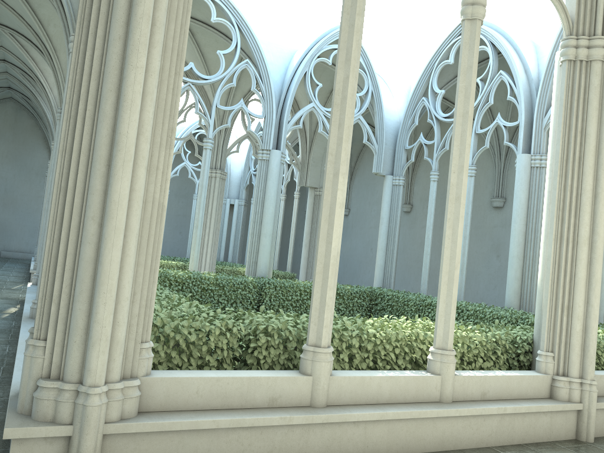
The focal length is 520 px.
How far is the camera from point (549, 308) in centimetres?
530

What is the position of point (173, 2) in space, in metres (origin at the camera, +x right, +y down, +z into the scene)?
(-0.86, -1.50, 3.50)

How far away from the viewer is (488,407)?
4546 mm

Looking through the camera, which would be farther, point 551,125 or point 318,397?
point 551,125

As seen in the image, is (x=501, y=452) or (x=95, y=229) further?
(x=501, y=452)

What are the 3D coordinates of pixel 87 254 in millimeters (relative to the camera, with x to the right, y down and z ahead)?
(-1294, 169, 3157)

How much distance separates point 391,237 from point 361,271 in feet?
29.0

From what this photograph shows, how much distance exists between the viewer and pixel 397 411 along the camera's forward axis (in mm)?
4105

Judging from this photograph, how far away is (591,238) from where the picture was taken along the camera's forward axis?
5280 mm

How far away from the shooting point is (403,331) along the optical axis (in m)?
5.00

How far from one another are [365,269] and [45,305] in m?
20.3

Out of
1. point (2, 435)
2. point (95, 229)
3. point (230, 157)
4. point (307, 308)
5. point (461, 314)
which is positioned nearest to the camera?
point (95, 229)

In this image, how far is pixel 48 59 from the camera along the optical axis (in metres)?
15.0

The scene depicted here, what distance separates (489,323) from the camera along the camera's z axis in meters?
9.94

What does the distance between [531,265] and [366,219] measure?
43.2 ft

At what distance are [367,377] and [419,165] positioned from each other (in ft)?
56.6

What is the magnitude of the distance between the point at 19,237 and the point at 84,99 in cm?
2584

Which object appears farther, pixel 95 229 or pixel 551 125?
pixel 551 125

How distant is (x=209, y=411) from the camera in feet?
11.8

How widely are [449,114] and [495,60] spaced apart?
1671 mm

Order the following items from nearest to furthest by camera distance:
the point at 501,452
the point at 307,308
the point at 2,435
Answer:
the point at 2,435 < the point at 501,452 < the point at 307,308

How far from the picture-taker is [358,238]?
78.0ft

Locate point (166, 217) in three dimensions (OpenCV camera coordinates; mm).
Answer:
(-7519, -475, 29055)
